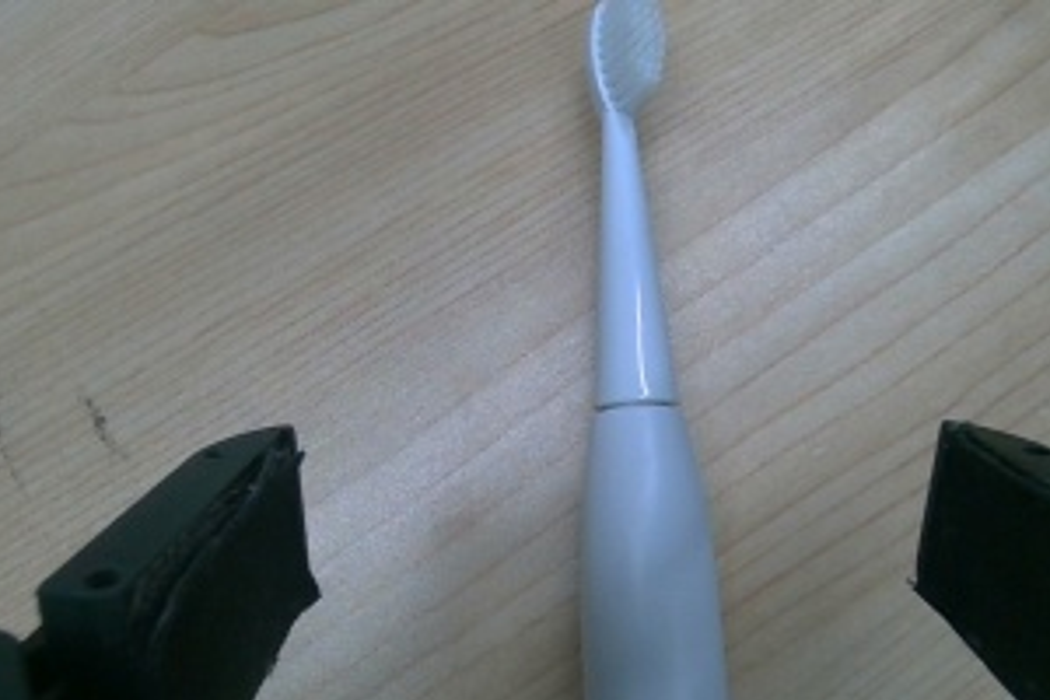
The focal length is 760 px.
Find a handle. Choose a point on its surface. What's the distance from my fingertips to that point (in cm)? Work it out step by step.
Where the fingertips would meet: pixel (597, 470), depth ≈ 11.4 cm
Handle: pixel (652, 610), depth ≈ 13.0 cm
Ahead = object depth − fingertip depth = 13.0 − 11.4 = 1.6 cm
Right of the fingertips ≈ 1.1 cm
Down from the fingertips ≈ 2.5 cm
Distance = √(ahead² + right² + down²) = √(1.6² + 1.1² + 2.5²) = 3.2 cm
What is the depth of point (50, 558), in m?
0.159
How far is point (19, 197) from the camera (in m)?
0.169
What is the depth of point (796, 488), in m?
0.149
